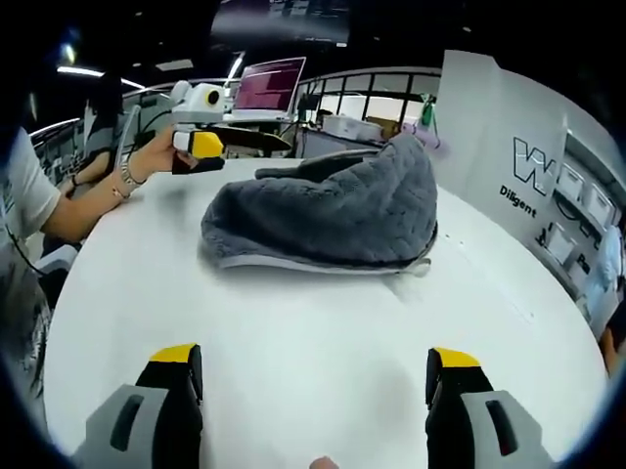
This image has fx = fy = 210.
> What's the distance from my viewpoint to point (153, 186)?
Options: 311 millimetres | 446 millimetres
311 millimetres
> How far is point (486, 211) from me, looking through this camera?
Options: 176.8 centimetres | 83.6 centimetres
176.8 centimetres
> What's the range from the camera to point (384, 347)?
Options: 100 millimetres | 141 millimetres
141 millimetres
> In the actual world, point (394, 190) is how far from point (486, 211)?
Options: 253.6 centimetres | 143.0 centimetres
253.6 centimetres
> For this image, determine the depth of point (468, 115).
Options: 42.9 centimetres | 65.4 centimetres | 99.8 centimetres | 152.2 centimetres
152.2 centimetres
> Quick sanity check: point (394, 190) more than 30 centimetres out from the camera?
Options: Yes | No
No
